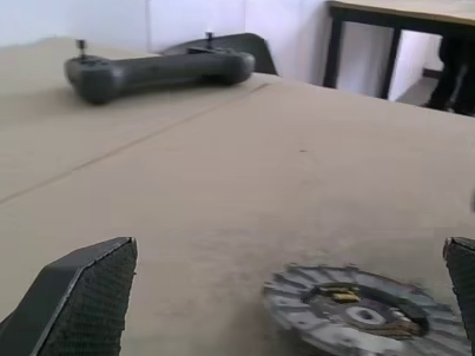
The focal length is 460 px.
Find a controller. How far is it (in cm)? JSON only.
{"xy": [99, 79], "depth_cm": 42.9}
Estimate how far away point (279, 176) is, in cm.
33.9
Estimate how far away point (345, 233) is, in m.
0.277
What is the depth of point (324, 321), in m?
0.179
